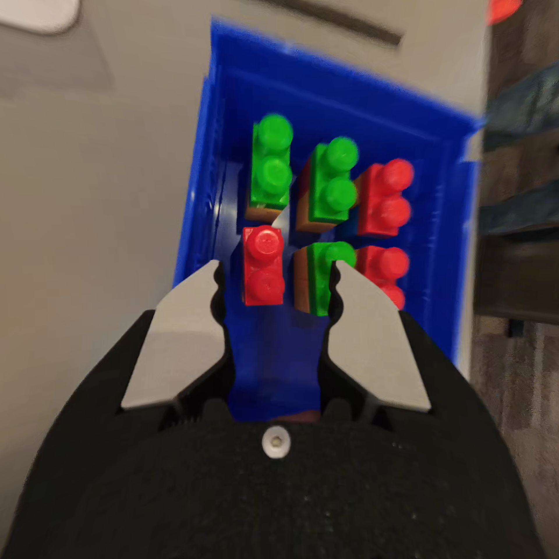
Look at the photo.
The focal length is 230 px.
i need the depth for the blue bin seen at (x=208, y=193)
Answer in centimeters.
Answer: Looks like 16.7 centimeters.
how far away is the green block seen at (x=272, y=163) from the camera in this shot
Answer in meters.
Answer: It's roughly 0.174 meters from the lens.
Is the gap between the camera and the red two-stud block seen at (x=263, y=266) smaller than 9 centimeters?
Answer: no
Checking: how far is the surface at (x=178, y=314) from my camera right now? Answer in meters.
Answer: It's about 0.087 meters away.
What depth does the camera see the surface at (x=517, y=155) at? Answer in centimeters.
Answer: The camera is 126.3 centimeters from the surface at (x=517, y=155).
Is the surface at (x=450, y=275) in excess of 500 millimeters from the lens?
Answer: no
